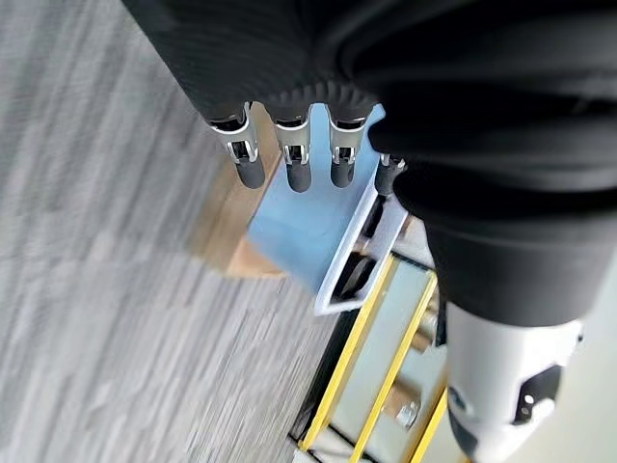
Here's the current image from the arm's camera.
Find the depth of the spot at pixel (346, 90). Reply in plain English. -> From the lens, the spot at pixel (346, 90) is about 3.2 inches away.
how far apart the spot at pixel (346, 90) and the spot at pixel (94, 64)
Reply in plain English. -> The estimated distance from the spot at pixel (94, 64) to the spot at pixel (346, 90) is 20.6 inches.
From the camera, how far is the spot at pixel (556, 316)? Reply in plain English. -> The depth of the spot at pixel (556, 316) is 2.5 inches.
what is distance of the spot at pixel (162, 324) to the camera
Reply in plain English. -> The distance between the camera and the spot at pixel (162, 324) comes out to 29.3 inches.
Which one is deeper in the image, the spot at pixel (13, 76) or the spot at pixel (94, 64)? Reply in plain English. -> Comparing the spot at pixel (94, 64) with the spot at pixel (13, 76), the object at greater depth is the spot at pixel (94, 64).
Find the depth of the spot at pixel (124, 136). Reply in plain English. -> The spot at pixel (124, 136) is at a depth of 19.8 inches.
